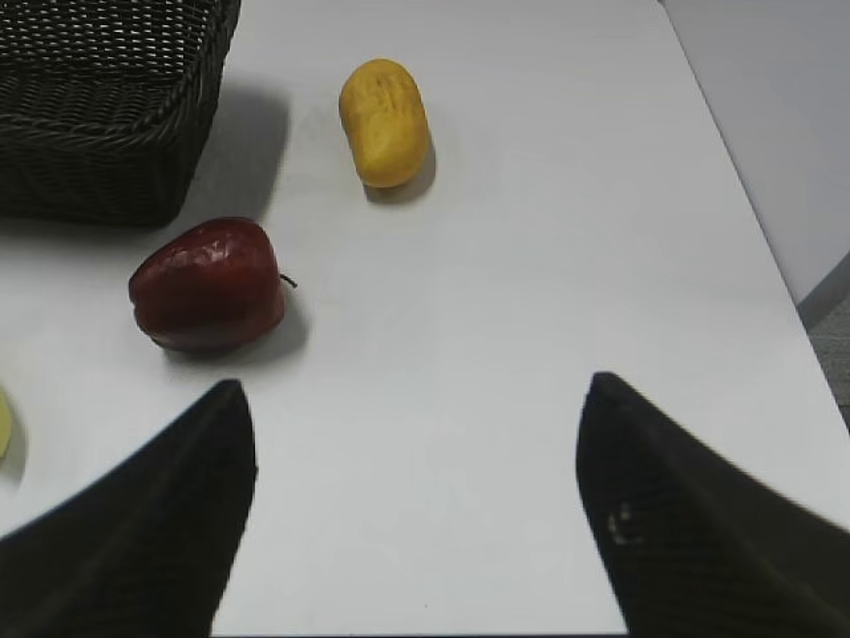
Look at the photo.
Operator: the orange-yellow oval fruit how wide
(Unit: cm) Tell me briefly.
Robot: 5.7 centimeters wide.
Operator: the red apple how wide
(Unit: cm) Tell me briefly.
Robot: Approximately 8.1 centimeters.
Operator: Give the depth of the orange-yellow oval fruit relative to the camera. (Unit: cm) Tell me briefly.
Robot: Estimated at 44.1 centimeters.
